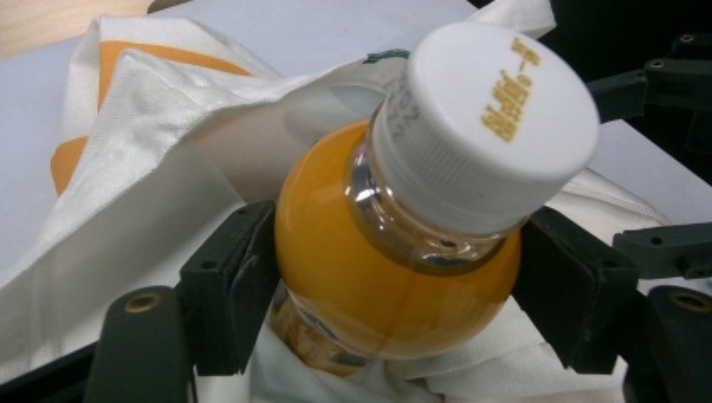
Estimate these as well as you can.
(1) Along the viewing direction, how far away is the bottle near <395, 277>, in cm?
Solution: 5.7 centimeters
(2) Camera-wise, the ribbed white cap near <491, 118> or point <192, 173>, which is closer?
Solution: the ribbed white cap near <491, 118>
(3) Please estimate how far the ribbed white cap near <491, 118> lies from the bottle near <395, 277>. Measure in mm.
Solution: 29 millimeters
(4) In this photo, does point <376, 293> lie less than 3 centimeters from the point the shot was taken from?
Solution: no
